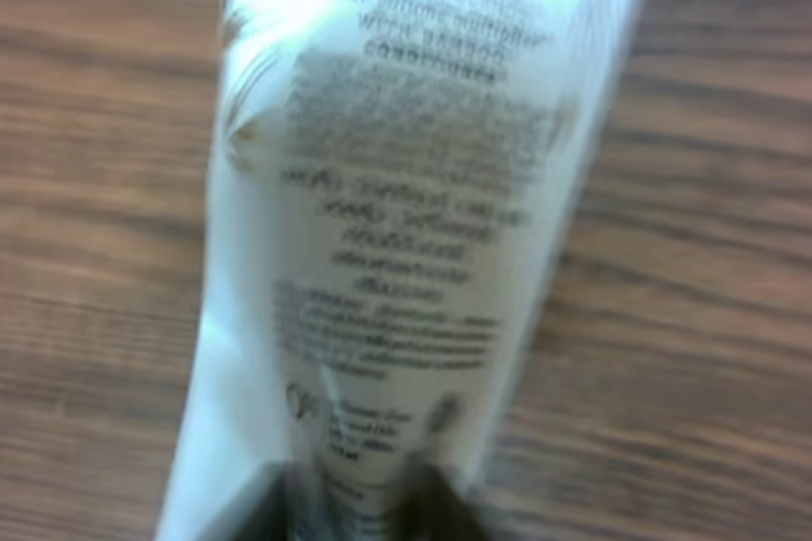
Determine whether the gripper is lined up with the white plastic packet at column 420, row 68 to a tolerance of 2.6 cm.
no
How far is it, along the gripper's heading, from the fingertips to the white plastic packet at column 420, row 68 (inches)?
It's 1.5 in.
